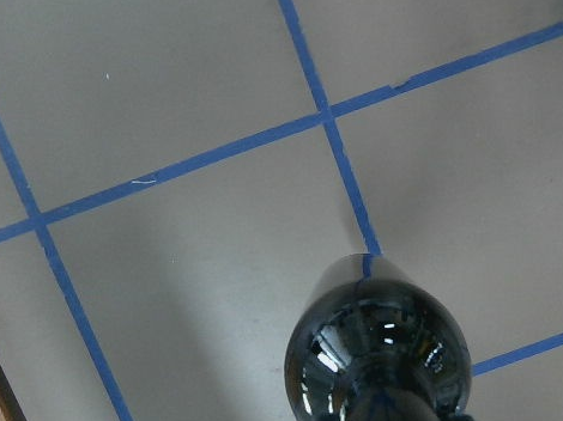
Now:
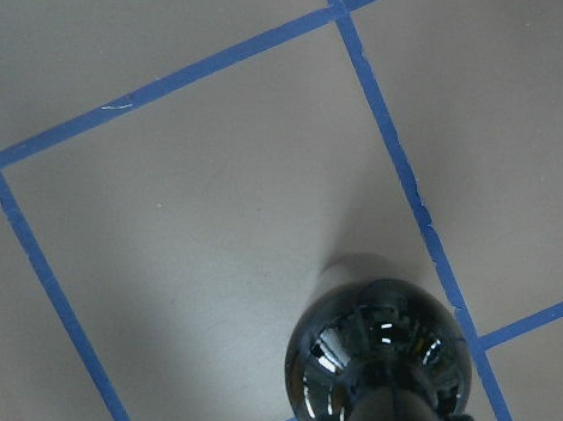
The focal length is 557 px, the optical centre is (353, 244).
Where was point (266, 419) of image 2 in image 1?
out of view
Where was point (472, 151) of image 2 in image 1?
[427, 232]
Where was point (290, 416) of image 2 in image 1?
out of view
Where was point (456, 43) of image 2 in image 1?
[419, 147]
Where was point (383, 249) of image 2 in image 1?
hidden
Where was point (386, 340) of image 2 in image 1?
moved
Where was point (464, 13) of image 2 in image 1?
[426, 124]
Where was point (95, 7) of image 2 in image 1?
[131, 103]
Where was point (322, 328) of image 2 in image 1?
moved
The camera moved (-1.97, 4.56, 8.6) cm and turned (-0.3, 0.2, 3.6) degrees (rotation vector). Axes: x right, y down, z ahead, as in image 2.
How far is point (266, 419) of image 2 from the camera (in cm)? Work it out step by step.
In image 1: out of view, so can't triangulate
Depth ≈ 38.4 cm
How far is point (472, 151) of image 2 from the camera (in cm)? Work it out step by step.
In image 1: (427, 232)
Lens distortion: small
Corrected for the turn = (427, 232) rotated by (0.3, -0.2, -3.6) degrees = (424, 225)
Parallax in y = 225 - 151 = 74 px
Pixels from centre = 225 - 244 = -19 px
Depth = (focal length * move down - pixels from centre * move ahead) / parallax = (557 * 4.56 - (-19) * 8.6) / 74 = (2539.92 - (-163.4)) / 74 = 2703.32 / 74 = 36.5 cm
